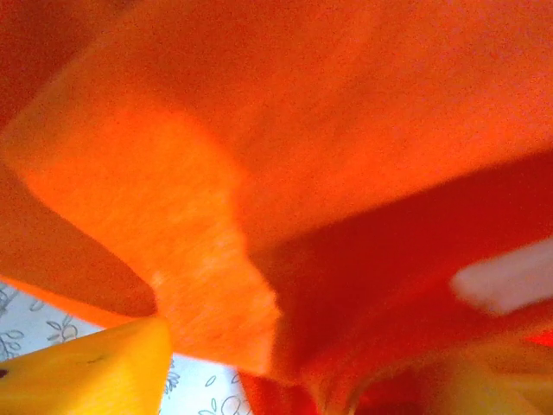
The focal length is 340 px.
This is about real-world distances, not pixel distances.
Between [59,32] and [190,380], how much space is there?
0.426 feet

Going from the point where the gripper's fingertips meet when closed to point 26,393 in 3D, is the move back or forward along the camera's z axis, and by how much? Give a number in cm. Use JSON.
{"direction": "back", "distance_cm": 3.5}

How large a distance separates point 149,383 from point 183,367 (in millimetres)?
61

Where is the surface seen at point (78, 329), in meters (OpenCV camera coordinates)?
(-0.076, 0.046, 0.126)

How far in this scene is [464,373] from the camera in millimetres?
63

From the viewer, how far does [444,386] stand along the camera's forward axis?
71 millimetres

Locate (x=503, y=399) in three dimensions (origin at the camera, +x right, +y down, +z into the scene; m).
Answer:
(0.036, 0.031, 0.054)

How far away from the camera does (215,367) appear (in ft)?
0.467

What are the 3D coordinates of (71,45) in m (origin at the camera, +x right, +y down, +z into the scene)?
(-0.053, -0.041, 0.084)

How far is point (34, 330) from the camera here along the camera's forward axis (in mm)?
122

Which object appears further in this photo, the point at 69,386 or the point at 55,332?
the point at 55,332

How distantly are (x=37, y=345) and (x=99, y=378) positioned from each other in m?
0.083

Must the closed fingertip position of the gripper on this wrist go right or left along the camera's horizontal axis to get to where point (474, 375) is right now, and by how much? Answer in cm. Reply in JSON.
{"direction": "right", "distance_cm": 3.4}

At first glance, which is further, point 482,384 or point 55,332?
point 55,332

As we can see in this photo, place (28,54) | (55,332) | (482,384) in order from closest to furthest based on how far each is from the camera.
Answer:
(482,384) → (28,54) → (55,332)

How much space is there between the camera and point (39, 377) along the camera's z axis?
2.55 inches

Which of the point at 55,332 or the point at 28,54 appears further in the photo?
the point at 55,332

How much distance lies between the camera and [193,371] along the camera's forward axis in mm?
140

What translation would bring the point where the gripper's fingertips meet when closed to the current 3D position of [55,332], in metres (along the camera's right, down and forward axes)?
(-0.085, 0.012, 0.030)

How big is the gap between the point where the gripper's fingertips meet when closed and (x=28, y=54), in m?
0.098

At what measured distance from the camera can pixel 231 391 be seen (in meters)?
0.144

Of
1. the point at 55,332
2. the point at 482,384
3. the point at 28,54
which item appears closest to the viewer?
the point at 482,384

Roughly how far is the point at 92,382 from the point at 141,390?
0.066ft

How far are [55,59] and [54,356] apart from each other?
0.071 m

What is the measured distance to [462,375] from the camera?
0.064 meters

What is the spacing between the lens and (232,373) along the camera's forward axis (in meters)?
0.145
